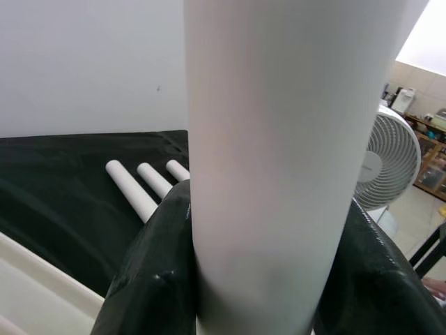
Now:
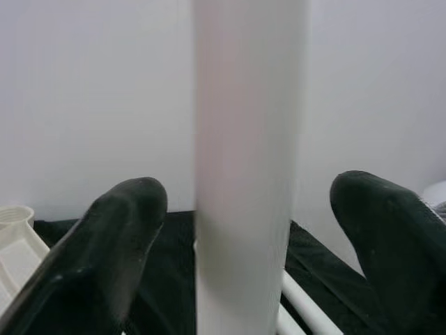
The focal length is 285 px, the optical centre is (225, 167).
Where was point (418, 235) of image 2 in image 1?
on the gripper
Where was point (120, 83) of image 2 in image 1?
out of view
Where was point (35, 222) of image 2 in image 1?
out of view
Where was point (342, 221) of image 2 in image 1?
on the gripper
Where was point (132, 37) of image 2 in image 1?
out of view
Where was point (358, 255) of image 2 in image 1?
on the gripper
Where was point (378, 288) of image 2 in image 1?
on the gripper
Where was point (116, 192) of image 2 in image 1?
on the gripper
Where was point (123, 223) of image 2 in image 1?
on the gripper
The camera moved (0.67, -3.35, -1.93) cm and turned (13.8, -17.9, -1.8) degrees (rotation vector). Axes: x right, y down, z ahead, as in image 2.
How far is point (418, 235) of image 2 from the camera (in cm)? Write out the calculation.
Match in image 1: it moves with the camera, so can't triangulate
Depth ≈ 6.2 cm
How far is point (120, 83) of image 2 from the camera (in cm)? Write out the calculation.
Match in image 1: out of view, so can't triangulate
Depth ≈ 48.0 cm
